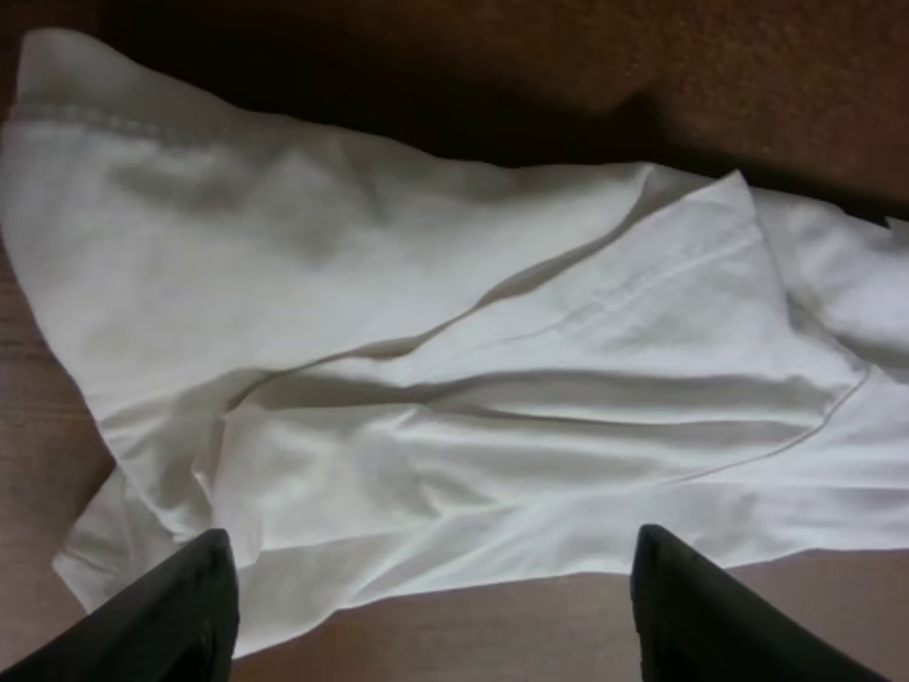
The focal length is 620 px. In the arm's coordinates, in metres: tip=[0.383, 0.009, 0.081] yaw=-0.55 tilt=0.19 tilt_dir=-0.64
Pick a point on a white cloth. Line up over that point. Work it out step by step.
White cloth: at (434, 366)
Where the gripper would land: (382, 341)
Offset right in the image: about 0.014 m
Offset up in the image: about -0.010 m
Image right, in the arm's axes = (cos(yaw), sin(yaw)) = (cos(-0.55), sin(-0.55)) = (0.853, -0.523)
Image up, in the arm's axes = (-sin(yaw), cos(yaw)) = (0.523, 0.853)
Move = offset right * image right + offset up * image up = 0.014 * (0.853, -0.523) + (-0.010) * (0.523, 0.853) = (0.007, -0.016) m
New position = tip + move = (0.383, 0.009) + (0.007, -0.016) = (0.390, -0.007) m
Length of the move = sqrt(0.007^2 + (-0.016)^2) = 0.017 m
Lined up to begin with (within 0.02 m)? 0.017 < 0.02, so yes
